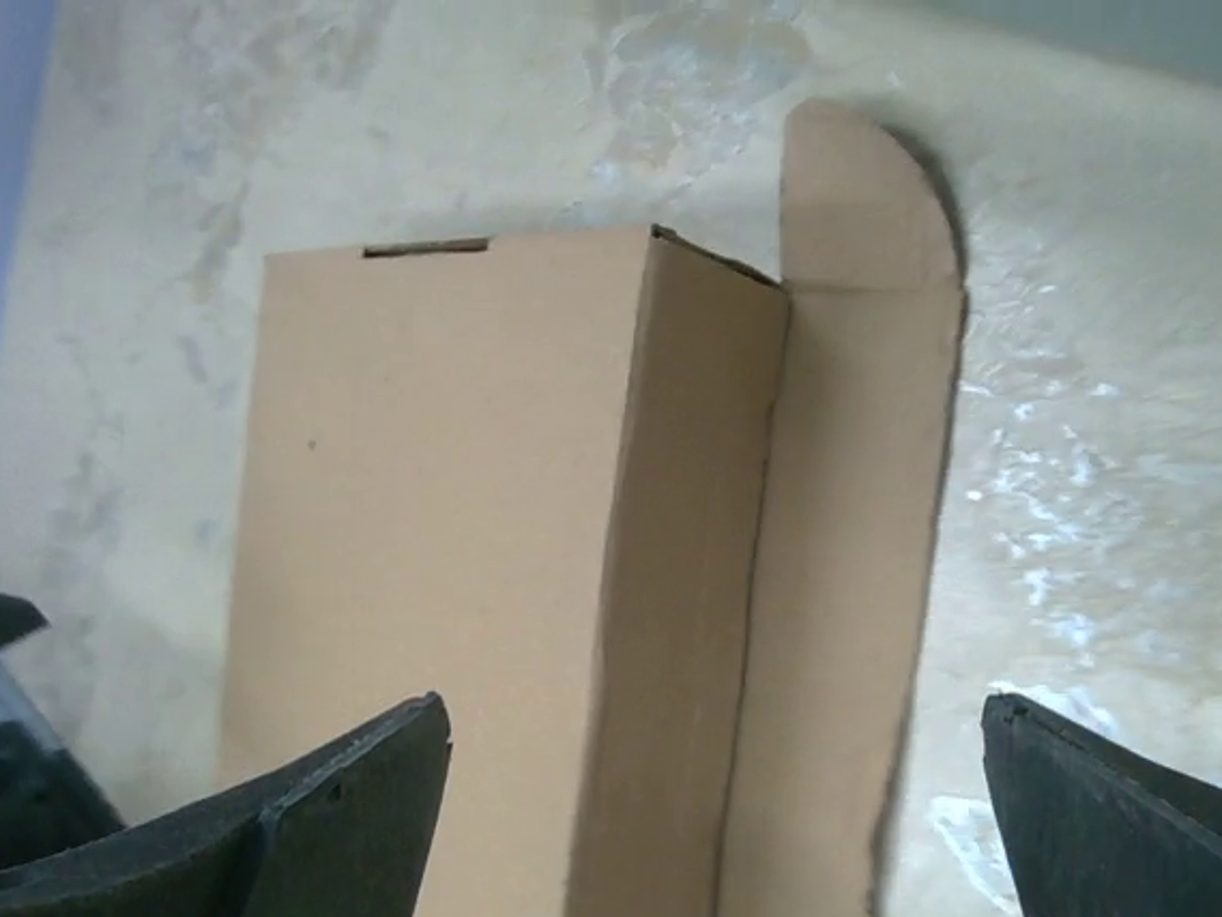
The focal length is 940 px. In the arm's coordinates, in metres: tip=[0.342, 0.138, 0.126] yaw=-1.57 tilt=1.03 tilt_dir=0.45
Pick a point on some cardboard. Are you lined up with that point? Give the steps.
Cardboard: at (512, 406)
Spot straight below the gripper: (983, 654)
Offset right in the picture ≈ -0.105 m
Offset up in the picture ≈ 0.066 m
Picture right, in the arm's axes = (cos(yaw), sin(yaw)) = (cos(-1.57), sin(-1.57)) = (0.001, -1.000)
Picture up, in the arm's axes = (-sin(yaw), cos(yaw)) = (1.000, 0.001)
Move = offset right · picture right + offset up · picture up = -0.105 · (0.001, -1.000) + 0.066 · (1.000, 0.001) = (0.066, 0.105) m
New position = tip + move = (0.342, 0.138) + (0.066, 0.105) = (0.408, 0.243) m
Distance to move = √(0.066² + 0.105²) = 0.124 m
Lined up (within 0.02 m)? 0.124 ≥ 0.02, so no
